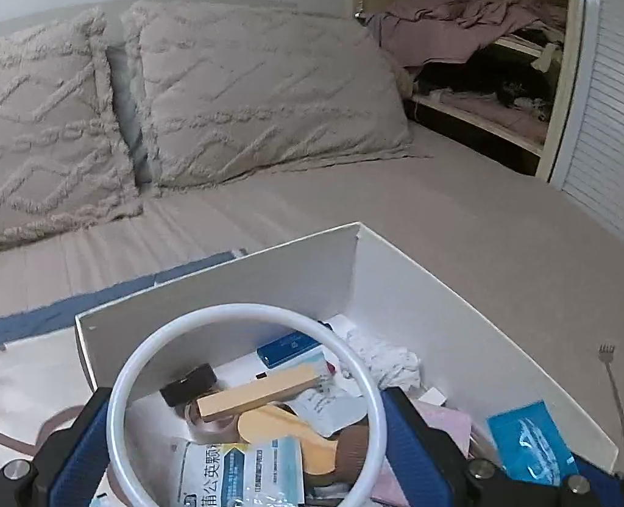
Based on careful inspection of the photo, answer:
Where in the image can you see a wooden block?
(259, 393)

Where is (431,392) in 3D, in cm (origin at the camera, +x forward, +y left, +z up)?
(31.1, -11.2, -12.1)

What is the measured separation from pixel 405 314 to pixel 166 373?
220 millimetres

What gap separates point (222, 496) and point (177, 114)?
58.4 cm

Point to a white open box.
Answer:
[219,295]

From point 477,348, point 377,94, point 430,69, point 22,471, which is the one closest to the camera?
point 22,471

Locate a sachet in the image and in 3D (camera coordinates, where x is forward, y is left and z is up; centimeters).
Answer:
(237, 478), at (20.6, 4.3, -14.4)

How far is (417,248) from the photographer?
0.559m

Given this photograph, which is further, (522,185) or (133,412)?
(522,185)

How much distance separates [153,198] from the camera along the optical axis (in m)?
0.625

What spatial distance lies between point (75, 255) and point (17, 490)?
52.0cm

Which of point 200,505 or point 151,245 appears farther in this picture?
point 151,245

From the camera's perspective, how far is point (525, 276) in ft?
1.747

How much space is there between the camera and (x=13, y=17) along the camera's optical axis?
0.580m

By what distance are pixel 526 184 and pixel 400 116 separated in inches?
14.38

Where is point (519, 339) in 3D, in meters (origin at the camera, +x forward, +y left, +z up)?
(0.418, -0.270, -0.100)

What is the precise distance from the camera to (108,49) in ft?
1.753

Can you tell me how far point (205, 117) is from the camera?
0.612 meters

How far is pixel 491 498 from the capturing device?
0.199 ft

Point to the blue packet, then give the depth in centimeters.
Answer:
(532,451), 15.3 centimeters

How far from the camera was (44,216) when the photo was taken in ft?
1.603

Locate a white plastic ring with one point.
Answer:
[133,381]
